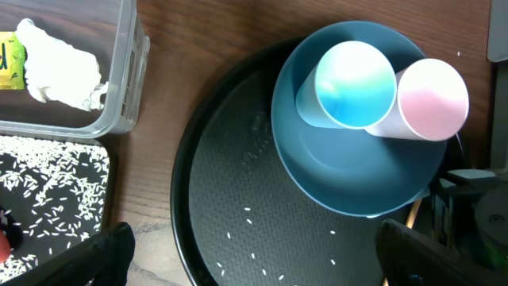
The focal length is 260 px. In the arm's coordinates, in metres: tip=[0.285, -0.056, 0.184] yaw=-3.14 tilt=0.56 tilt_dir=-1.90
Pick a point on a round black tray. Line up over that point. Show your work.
Round black tray: at (235, 190)
Where the gripper would land: (220, 185)
Offset right in the picture: about 0.016 m
Offset up in the picture: about -0.005 m
Picture right, in the arm's axes = (cos(yaw), sin(yaw)) = (cos(-3.14), sin(-3.14)) = (-1.000, -0.002)
Picture up, in the arm's axes = (-sin(yaw), cos(yaw)) = (0.002, -1.000)
Move = offset right * picture right + offset up * picture up = 0.016 * (-1.000, -0.002) + (-0.005) * (0.002, -1.000) = (-0.016, 0.005) m
New position = tip + move = (0.285, -0.056) + (-0.016, 0.005) = (0.269, -0.051) m
Distance to move = sqrt((-0.016)^2 + 0.005^2) = 0.017 m
Lined up before the move (within 0.02 m)? 0.017 < 0.02, so yes
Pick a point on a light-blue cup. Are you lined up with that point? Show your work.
Light-blue cup: at (346, 94)
Where the gripper would land: (220, 185)
Offset right in the picture: about 0.127 m
Offset up in the picture: about 0.098 m
Picture right, in the arm's axes = (cos(yaw), sin(yaw)) = (cos(-3.14), sin(-3.14)) = (-1.000, -0.002)
Picture up, in the arm's axes = (-sin(yaw), cos(yaw)) = (0.002, -1.000)
Move = offset right * picture right + offset up * picture up = 0.127 * (-1.000, -0.002) + 0.098 * (0.002, -1.000) = (-0.127, -0.098) m
New position = tip + move = (0.285, -0.056) + (-0.127, -0.098) = (0.158, -0.154) m
Distance to move = sqrt((-0.127)^2 + (-0.098)^2) = 0.160 m
Lined up (within 0.02 m)? 0.160 >= 0.02, so no
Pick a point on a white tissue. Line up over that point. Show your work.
White tissue: at (62, 75)
Where the gripper would land: (220, 185)
Offset right in the picture: about -0.148 m
Offset up in the picture: about 0.103 m
Picture right, in the arm's axes = (cos(yaw), sin(yaw)) = (cos(-3.14), sin(-3.14)) = (-1.000, -0.002)
Picture up, in the arm's axes = (-sin(yaw), cos(yaw)) = (0.002, -1.000)
Move = offset right * picture right + offset up * picture up = -0.148 * (-1.000, -0.002) + 0.103 * (0.002, -1.000) = (0.148, -0.103) m
New position = tip + move = (0.285, -0.056) + (0.148, -0.103) = (0.433, -0.159) m
Distance to move = sqrt(0.148^2 + (-0.103)^2) = 0.180 m
Lined up before the move (within 0.02 m)? 0.180 >= 0.02, so no
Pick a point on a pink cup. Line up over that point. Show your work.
Pink cup: at (427, 115)
Where the gripper would land: (220, 185)
Offset right in the picture: about 0.180 m
Offset up in the picture: about 0.071 m
Picture right, in the arm's axes = (cos(yaw), sin(yaw)) = (cos(-3.14), sin(-3.14)) = (-1.000, -0.002)
Picture up, in the arm's axes = (-sin(yaw), cos(yaw)) = (0.002, -1.000)
Move = offset right * picture right + offset up * picture up = 0.180 * (-1.000, -0.002) + 0.071 * (0.002, -1.000) = (-0.180, -0.071) m
New position = tip + move = (0.285, -0.056) + (-0.180, -0.071) = (0.105, -0.127) m
Distance to move = sqrt((-0.180)^2 + (-0.071)^2) = 0.193 m
Lined up before the move (within 0.02 m)? 0.193 >= 0.02, so no
